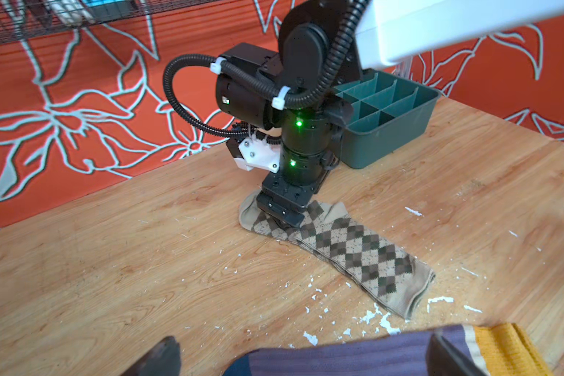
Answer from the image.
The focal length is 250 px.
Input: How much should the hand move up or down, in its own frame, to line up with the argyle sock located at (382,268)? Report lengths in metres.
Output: Down: 0.134 metres
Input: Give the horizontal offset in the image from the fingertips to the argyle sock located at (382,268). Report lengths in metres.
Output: Right: 0.119 metres
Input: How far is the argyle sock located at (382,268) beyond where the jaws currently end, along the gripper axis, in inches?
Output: 8.1 inches
